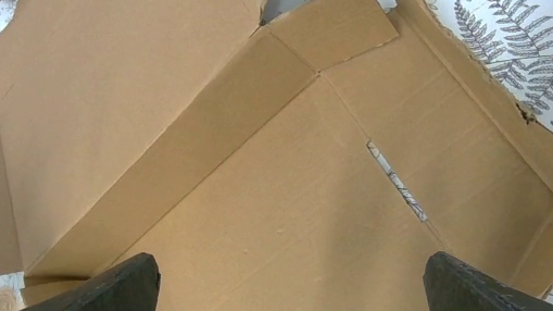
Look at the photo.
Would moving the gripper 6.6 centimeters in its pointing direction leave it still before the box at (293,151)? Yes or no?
Yes.
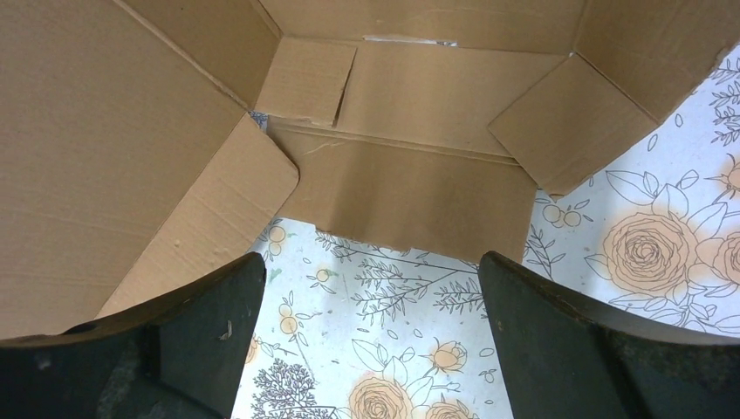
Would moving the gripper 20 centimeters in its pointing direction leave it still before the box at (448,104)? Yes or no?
No.
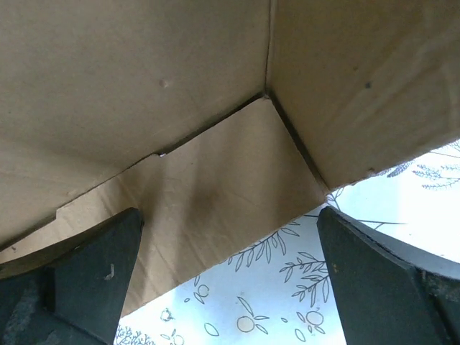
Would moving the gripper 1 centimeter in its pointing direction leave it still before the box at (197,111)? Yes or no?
Yes.
